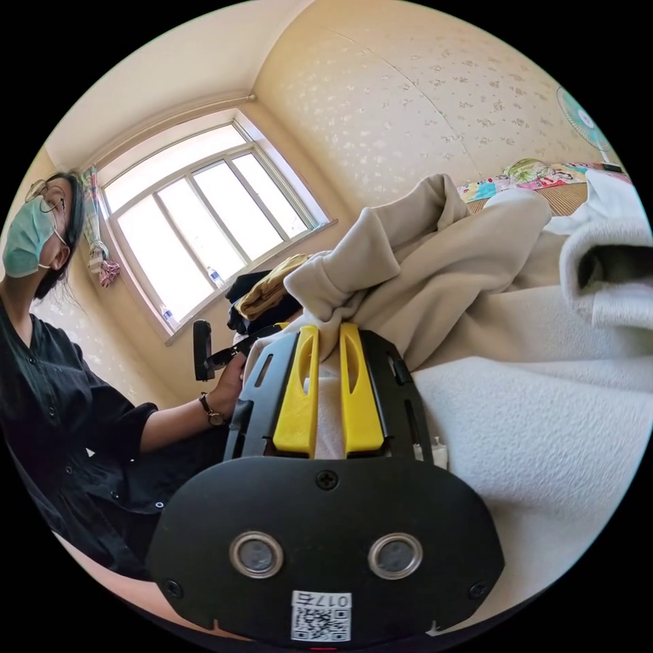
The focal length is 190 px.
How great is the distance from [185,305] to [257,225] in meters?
1.196

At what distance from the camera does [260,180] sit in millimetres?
1882

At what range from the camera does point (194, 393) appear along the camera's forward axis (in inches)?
60.74

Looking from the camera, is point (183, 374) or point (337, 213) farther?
point (337, 213)

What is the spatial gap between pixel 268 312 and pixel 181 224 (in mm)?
1829

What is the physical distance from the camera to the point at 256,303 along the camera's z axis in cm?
68.3

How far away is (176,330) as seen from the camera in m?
1.493

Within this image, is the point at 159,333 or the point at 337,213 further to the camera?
the point at 337,213

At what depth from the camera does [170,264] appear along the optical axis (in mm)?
1469

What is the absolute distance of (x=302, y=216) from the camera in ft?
7.140

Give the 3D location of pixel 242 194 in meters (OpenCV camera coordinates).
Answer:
(-0.970, -1.644, 1.775)

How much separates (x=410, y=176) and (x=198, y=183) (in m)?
2.289

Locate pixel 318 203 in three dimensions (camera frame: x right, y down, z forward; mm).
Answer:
(-67, -1557, 1969)

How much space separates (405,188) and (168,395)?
3074 millimetres

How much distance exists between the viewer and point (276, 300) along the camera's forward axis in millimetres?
706

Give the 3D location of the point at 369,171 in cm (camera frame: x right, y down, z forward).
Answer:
(47.7, -173.1, 155.3)

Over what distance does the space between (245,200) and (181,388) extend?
2.183 m

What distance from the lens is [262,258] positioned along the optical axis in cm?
191.2

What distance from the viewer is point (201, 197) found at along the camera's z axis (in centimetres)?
150.9

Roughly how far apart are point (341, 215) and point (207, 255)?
1637 mm
